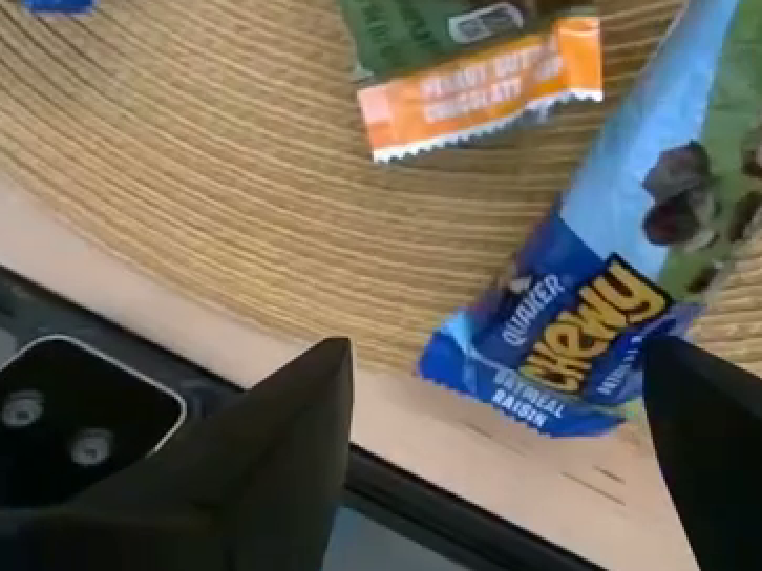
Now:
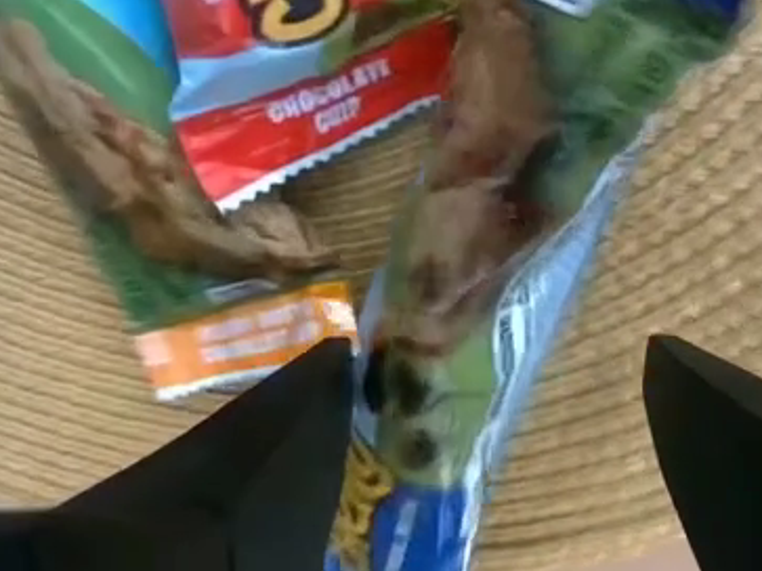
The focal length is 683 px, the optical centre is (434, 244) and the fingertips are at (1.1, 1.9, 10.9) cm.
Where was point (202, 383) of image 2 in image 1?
[420, 145]
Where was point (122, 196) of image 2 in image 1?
out of view
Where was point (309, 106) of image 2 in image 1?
out of view
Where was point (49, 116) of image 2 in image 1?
out of view
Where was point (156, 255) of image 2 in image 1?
out of view
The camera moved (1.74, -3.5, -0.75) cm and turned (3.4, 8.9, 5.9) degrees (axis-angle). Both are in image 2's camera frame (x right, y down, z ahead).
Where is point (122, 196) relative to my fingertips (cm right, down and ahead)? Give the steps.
Same point in image 1: out of view, so can't triangulate
Depth by eye ~ 9.8 cm
Right of the camera = (x - centre x) * depth / focal length = (122 - 434) * 9.8 / 683 = -4.5 cm
Down from the camera = (y - centre y) * depth / focal length = (196 - 244) * 9.8 / 683 = -0.7 cm
From the fingertips = (right, down, depth) - fingertips = (-4.5, -0.7, 9.8) - (1.1, 1.9, 10.9) = (-5.6, -2.6, -1.1) cm
Is that point where the fingertips would close? no
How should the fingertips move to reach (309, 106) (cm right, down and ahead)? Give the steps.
Same point in image 1: out of view, so can't triangulate
Depth by eye ~ 9.6 cm
Right of the camera = (x - centre x) * depth / focal length = (309 - 434) * 9.6 / 683 = -1.8 cm
Down from the camera = (y - centre y) * depth / focal length = (106 - 244) * 9.6 / 683 = -1.9 cm
From the fingertips = (right, down, depth) - fingertips = (-1.8, -1.9, 9.6) - (1.1, 1.9, 10.9) = (-2.9, -3.8, -1.3) cm
Is that point where the fingertips would close? no
